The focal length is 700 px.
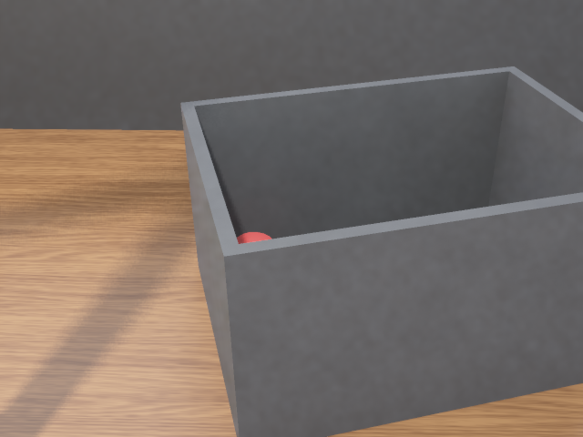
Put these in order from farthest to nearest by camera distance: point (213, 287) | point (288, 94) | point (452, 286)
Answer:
point (288, 94), point (213, 287), point (452, 286)

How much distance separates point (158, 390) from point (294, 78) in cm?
76.3

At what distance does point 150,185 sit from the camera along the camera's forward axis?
106.2 cm

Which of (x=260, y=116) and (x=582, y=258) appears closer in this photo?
(x=582, y=258)

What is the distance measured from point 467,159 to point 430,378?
0.337 meters

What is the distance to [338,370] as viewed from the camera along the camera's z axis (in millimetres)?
610

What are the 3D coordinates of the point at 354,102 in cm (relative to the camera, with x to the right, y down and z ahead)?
(7.2, -13.3, 80.1)

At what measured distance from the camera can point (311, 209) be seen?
0.864 meters

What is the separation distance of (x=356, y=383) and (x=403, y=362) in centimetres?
4.5

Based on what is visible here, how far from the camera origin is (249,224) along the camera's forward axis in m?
0.853

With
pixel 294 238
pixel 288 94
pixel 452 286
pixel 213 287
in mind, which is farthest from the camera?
pixel 288 94

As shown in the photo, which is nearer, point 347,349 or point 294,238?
point 294,238

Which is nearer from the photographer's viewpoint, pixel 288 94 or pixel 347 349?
pixel 347 349

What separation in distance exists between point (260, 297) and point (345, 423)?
0.180 metres

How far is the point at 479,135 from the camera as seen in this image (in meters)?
0.866

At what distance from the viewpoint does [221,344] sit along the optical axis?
672 mm

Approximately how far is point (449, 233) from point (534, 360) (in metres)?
0.193

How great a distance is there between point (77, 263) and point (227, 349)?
35.8 centimetres

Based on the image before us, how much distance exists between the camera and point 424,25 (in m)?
1.249

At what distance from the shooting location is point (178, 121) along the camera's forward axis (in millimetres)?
1378

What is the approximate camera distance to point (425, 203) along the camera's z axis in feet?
2.956

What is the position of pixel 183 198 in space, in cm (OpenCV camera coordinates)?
(-15.8, -2.9, 102.5)

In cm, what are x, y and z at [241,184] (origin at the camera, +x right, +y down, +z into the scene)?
(-5.8, -4.0, 82.2)
